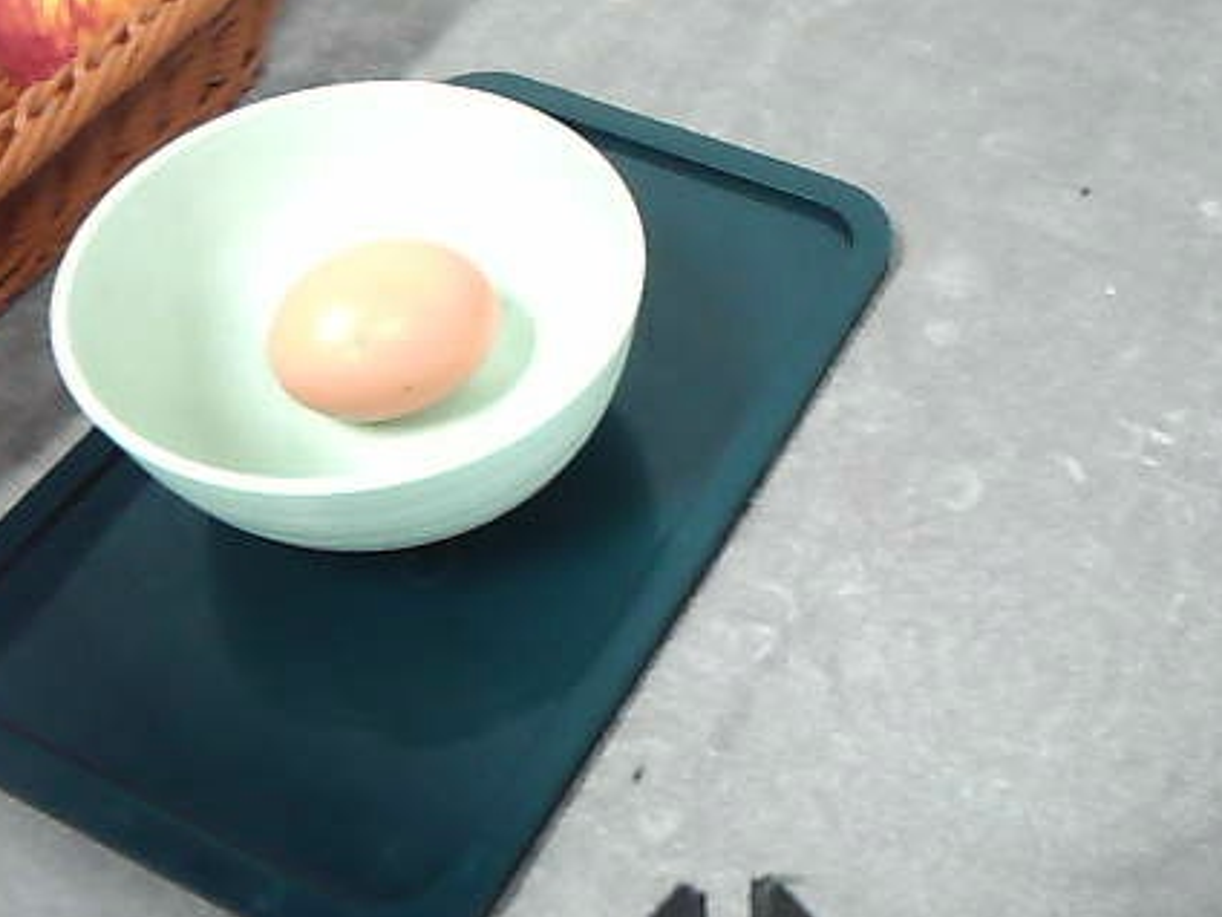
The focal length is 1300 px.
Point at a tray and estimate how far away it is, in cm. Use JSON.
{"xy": [338, 745], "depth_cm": 30.1}
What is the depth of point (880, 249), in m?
0.384
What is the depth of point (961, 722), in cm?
30.9
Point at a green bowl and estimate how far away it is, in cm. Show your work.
Location: (185, 258)
Edges: (73, 245), (620, 371)
Size in the image = √((620 - 73)² + (371 - 245)²) = 561 px
Physical size ≈ 12.8 cm
Depth = focal length · physical size / size in the image = 1300 · 12.8 / 561 = 29.7 cm
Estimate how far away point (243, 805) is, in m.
0.293
